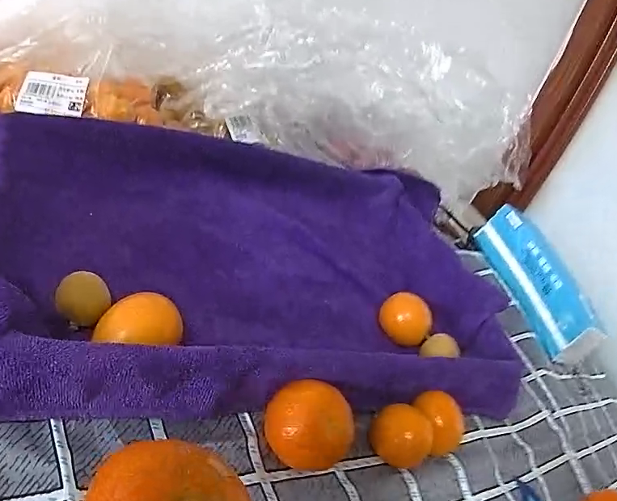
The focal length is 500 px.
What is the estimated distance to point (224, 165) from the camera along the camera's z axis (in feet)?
1.191

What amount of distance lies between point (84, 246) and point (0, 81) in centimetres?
20.0

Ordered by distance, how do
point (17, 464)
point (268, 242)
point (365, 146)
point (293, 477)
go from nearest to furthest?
point (17, 464), point (293, 477), point (268, 242), point (365, 146)

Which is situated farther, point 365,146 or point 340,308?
point 365,146

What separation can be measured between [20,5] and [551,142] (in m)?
0.694

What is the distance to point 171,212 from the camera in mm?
312

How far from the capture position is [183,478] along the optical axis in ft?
0.313

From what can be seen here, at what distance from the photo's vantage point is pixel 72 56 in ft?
1.136

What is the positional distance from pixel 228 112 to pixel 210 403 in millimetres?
270

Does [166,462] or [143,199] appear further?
[143,199]

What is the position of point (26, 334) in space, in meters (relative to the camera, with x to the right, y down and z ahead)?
(-0.101, 0.027, 0.157)

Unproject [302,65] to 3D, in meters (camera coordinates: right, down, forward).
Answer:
(0.003, -0.159, 0.406)

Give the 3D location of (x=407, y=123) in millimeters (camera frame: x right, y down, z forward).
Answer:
(94, -119, 442)

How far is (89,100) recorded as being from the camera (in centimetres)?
34.5

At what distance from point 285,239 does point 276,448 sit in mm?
175

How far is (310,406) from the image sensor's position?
199 millimetres

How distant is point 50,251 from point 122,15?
239 millimetres

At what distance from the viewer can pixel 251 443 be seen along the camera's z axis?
8.04 inches

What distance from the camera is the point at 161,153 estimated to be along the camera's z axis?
333mm

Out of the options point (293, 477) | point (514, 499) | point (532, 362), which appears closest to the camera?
point (293, 477)

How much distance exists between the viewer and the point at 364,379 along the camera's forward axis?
23.5 centimetres

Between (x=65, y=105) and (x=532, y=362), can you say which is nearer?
(x=65, y=105)

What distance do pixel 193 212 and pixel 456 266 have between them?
20.4cm
